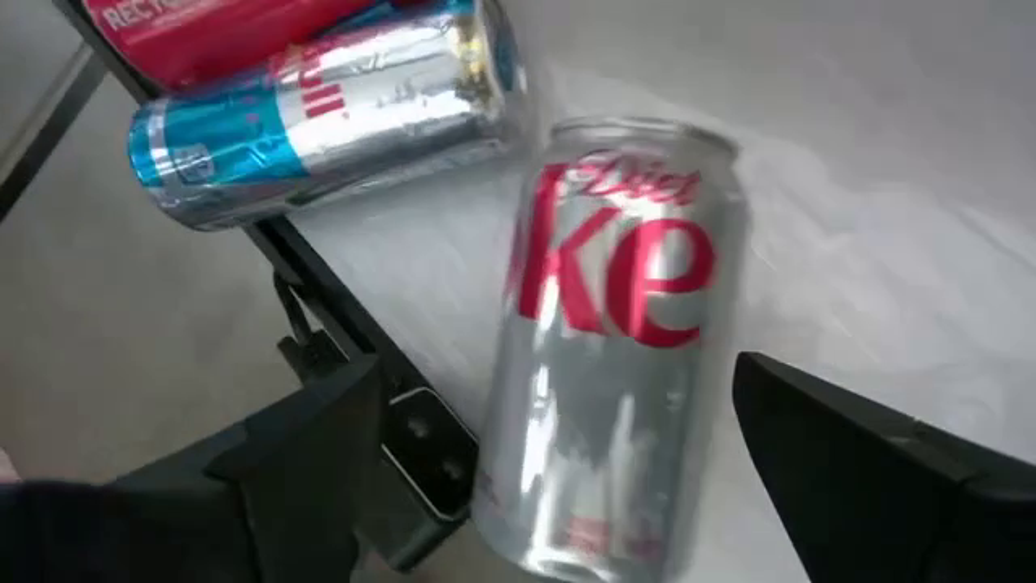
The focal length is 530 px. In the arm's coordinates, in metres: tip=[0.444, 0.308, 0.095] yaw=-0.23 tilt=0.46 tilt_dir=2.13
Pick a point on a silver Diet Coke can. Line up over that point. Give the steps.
Silver Diet Coke can: at (624, 339)
Going straight down, the gripper lands at: (589, 360)
Offset right in the image ≈ 0.009 m
Offset up in the image ≈ 0.005 m
Image right, in the arm's axes = (cos(yaw), sin(yaw)) = (cos(-0.23), sin(-0.23)) = (0.974, -0.228)
Image up, in the arm's axes = (-sin(yaw), cos(yaw)) = (0.228, 0.974)
Move = offset right × image right + offset up × image up = 0.009 × (0.974, -0.228) + 0.005 × (0.228, 0.974) = (0.010, 0.003) m
New position = tip + move = (0.444, 0.308) + (0.010, 0.003) = (0.454, 0.311) m
Length of the move = √(0.010² + 0.003²) = 0.010 m
Lined up to begin with (within 0.02 m)? 0.010 < 0.02, so yes
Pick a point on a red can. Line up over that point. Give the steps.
Red can: at (227, 33)
Going straight down, the gripper lands at: (589, 360)
Offset right in the image ≈ -0.123 m
Offset up in the image ≈ 0.100 m
Image right, in the arm's axes = (cos(yaw), sin(yaw)) = (cos(-0.23), sin(-0.23)) = (0.974, -0.228)
Image up, in the arm's axes = (-sin(yaw), cos(yaw)) = (0.228, 0.974)
Move = offset right × image right + offset up × image up = -0.123 × (0.974, -0.228) + 0.100 × (0.228, 0.974) = (-0.097, 0.125) m
New position = tip + move = (0.444, 0.308) + (-0.097, 0.125) = (0.347, 0.433) m
Length of the move = √((-0.097)² + 0.125²) = 0.158 m
Lined up to begin with (within 0.02 m)? 0.158 ≥ 0.02, so no
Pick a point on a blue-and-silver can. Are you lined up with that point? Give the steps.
Blue-and-silver can: at (324, 106)
Going straight down, the gripper lands at: (589, 360)
Offset right in the image ≈ -0.086 m
Offset up in the image ≈ 0.072 m
Image right, in the arm's axes = (cos(yaw), sin(yaw)) = (cos(-0.23), sin(-0.23)) = (0.974, -0.228)
Image up, in the arm's axes = (-sin(yaw), cos(yaw)) = (0.228, 0.974)
Move = offset right × image right + offset up × image up = -0.086 × (0.974, -0.228) + 0.072 × (0.228, 0.974) = (-0.067, 0.090) m
New position = tip + move = (0.444, 0.308) + (-0.067, 0.090) = (0.377, 0.398) m
Length of the move = √((-0.067)² + 0.090²) = 0.112 m
Lined up (within 0.02 m)? 0.112 ≥ 0.02, so no
